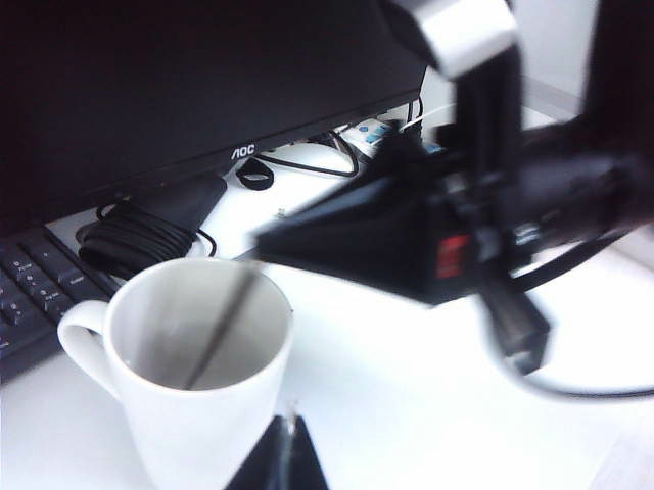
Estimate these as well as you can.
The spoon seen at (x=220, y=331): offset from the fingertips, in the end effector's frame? 5.6 cm to the left, 8.7 cm down, 13.7 cm forward
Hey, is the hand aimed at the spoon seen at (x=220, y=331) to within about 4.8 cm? no
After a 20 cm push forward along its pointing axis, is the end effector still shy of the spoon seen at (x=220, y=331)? no
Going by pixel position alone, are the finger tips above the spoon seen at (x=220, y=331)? no
